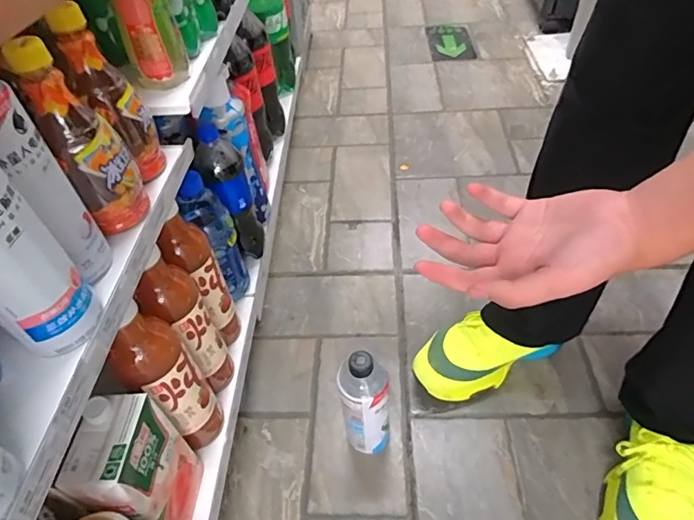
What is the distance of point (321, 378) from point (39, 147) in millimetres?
559

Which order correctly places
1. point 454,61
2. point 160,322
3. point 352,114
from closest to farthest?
point 160,322, point 352,114, point 454,61

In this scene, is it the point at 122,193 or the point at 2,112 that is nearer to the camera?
the point at 2,112

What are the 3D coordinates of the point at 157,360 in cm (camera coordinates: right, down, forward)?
(-20.7, 11.0, 51.5)

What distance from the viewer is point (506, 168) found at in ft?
3.79

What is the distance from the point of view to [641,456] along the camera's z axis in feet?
1.93

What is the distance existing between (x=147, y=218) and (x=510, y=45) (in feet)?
4.94

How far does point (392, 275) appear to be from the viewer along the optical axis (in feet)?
3.11

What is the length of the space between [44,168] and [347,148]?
0.94 metres

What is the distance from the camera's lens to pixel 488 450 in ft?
2.28

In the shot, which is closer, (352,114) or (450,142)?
(450,142)

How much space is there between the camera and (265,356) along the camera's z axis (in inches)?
33.35

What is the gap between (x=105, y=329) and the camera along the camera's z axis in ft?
1.32

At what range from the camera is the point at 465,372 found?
2.380 ft

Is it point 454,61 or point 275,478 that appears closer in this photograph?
point 275,478

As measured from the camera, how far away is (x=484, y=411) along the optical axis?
74.1 cm

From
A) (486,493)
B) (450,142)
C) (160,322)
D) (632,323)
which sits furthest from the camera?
(450,142)

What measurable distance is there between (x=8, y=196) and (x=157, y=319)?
0.826 ft

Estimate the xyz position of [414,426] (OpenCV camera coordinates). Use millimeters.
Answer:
(106, 259, 734)

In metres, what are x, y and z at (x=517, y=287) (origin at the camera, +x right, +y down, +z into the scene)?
(0.123, 0.020, 0.340)

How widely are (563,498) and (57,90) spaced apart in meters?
0.76

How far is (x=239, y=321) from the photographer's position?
0.77 m

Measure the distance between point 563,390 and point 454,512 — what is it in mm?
278
